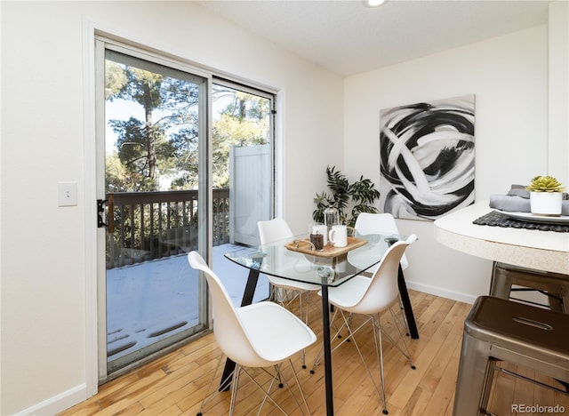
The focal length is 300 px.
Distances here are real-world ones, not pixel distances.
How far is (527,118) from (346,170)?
186 cm

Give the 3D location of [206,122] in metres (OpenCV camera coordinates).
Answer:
(-0.63, -0.70, 2.41)

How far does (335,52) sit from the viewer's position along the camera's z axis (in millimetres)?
3092

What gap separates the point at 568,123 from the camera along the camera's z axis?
7.14ft

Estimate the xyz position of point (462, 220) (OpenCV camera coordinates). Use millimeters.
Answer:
(681, 49, 1132)

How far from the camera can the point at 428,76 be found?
3182 mm

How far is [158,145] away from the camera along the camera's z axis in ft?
7.05

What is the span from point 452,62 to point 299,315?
2957 millimetres

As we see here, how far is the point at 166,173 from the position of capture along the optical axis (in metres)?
2.20

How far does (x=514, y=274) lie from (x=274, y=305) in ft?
4.38

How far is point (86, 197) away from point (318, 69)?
2775 mm

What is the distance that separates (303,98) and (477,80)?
1713 millimetres

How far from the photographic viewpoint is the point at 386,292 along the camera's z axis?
5.64ft

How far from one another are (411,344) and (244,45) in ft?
9.27

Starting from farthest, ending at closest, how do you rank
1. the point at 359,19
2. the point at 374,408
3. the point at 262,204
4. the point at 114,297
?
1. the point at 262,204
2. the point at 359,19
3. the point at 114,297
4. the point at 374,408

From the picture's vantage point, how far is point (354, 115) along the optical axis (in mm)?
3768

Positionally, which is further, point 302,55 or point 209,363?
point 302,55

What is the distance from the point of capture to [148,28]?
1.96 metres

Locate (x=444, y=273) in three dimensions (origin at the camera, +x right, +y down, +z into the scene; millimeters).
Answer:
(1722, 701, 3178)

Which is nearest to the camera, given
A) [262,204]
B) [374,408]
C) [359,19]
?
[374,408]

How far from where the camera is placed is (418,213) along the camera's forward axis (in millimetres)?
3287

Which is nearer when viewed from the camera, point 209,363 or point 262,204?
point 209,363

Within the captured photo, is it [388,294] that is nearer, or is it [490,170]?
[388,294]
